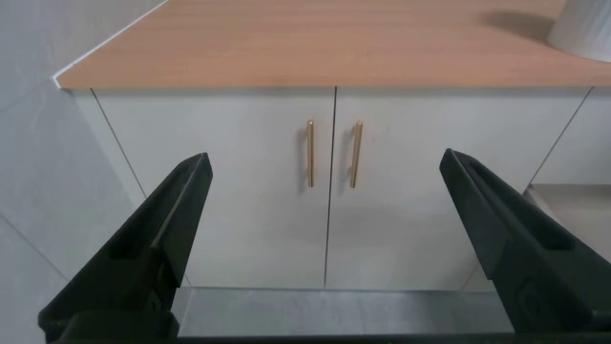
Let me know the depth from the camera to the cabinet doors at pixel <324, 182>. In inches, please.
24 in

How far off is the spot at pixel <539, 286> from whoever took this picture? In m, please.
0.07 m

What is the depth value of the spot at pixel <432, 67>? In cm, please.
48 cm

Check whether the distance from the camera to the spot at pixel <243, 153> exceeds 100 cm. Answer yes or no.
No

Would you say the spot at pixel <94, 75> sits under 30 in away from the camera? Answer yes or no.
Yes

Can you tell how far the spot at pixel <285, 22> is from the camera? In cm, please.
71 cm

